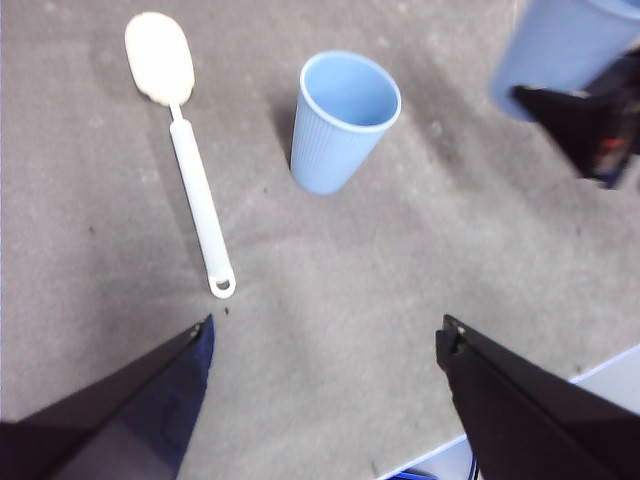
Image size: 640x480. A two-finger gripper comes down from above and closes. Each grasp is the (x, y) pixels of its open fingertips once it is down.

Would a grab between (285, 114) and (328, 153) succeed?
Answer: No

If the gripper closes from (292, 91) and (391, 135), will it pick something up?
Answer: Yes

